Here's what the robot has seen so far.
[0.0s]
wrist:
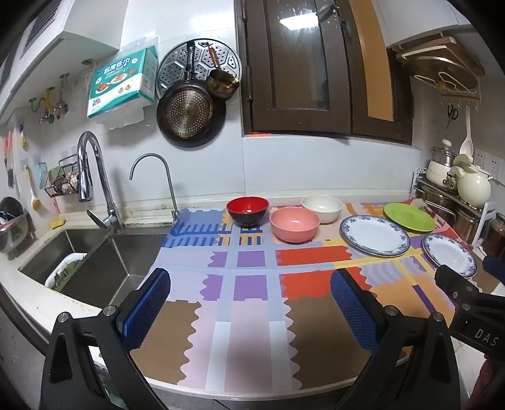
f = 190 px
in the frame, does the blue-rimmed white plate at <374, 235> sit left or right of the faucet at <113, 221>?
Right
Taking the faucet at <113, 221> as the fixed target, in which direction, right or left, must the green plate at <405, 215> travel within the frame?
Left
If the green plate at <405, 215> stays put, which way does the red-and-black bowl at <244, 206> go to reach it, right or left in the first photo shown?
Right
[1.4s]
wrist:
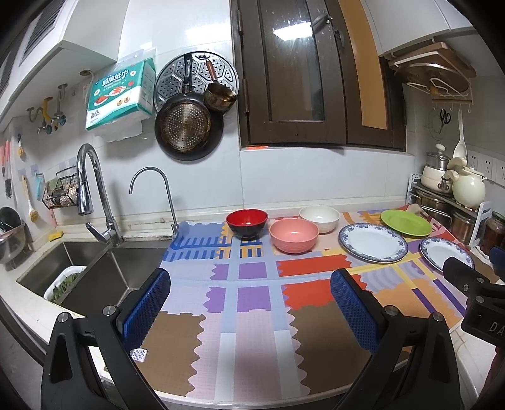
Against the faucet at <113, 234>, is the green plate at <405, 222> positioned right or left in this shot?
Right
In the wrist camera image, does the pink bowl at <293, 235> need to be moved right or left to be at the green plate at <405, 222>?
Right
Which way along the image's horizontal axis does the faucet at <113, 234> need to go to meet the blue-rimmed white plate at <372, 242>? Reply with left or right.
Right
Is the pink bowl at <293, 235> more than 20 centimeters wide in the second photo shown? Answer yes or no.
No
